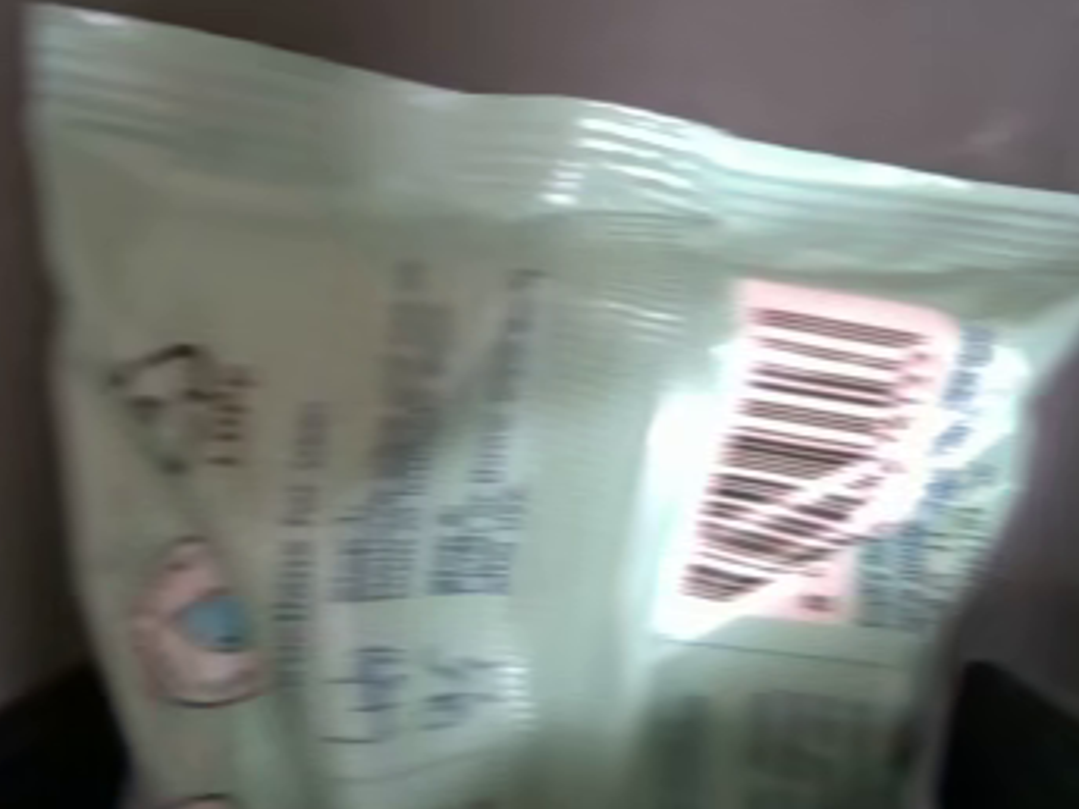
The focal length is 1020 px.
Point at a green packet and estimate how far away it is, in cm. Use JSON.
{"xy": [547, 374], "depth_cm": 7.6}
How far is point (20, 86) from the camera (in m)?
0.096
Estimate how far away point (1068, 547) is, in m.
0.100
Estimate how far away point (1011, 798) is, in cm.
8.0
